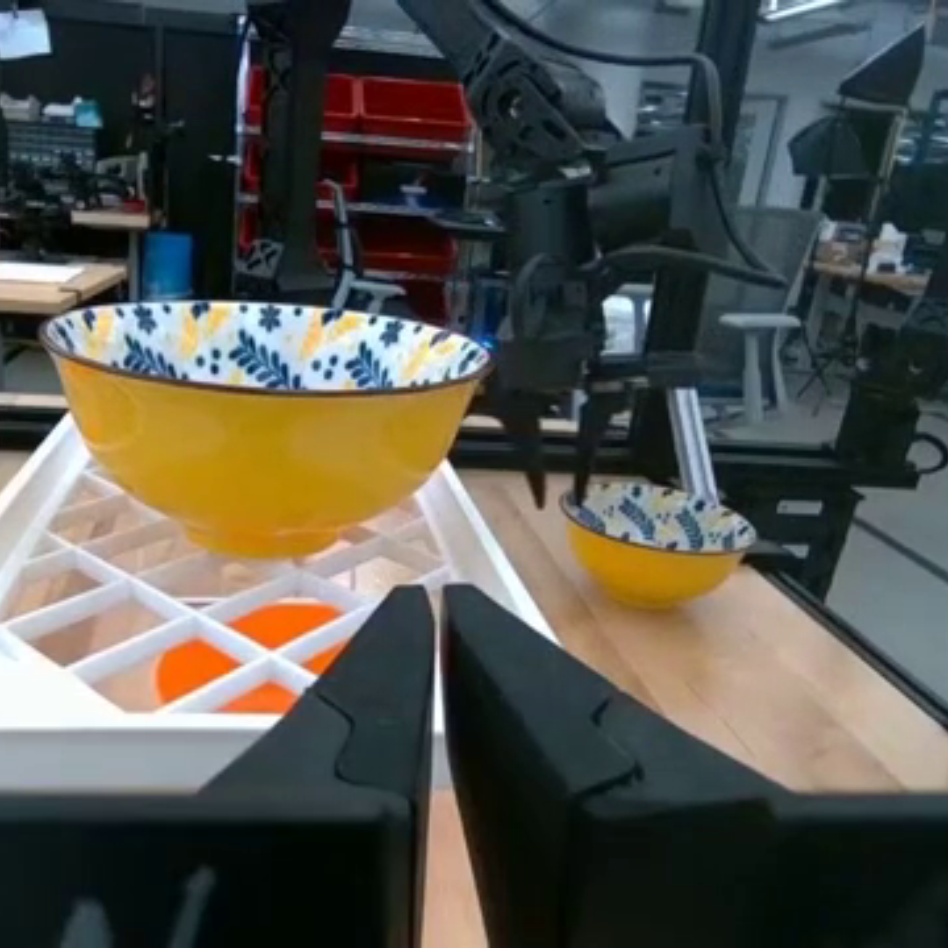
Input: Which side edge of the image is the patterned bowl seen at column 646, row 549 not close to, right or left?
Output: left
Input: To move the patterned bowl seen at column 646, row 549 farther from the frame's centre, would a right or left pan of the camera help?
Output: left
